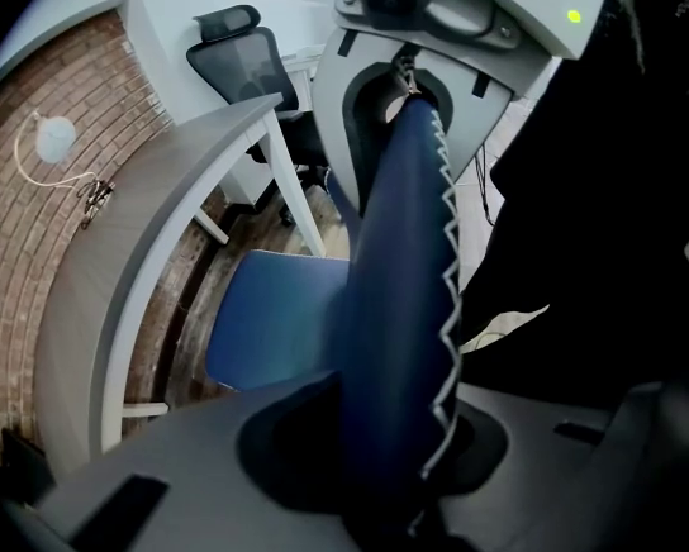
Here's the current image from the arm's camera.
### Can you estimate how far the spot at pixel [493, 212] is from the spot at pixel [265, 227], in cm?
~148.4 centimeters

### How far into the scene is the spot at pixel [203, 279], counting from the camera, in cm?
~107.0 centimeters

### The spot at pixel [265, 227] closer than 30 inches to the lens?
nope

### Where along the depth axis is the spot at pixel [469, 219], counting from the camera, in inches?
~39.5 inches

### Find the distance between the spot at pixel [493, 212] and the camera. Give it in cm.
~100.4 centimeters

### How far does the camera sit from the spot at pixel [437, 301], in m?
~0.063 meters

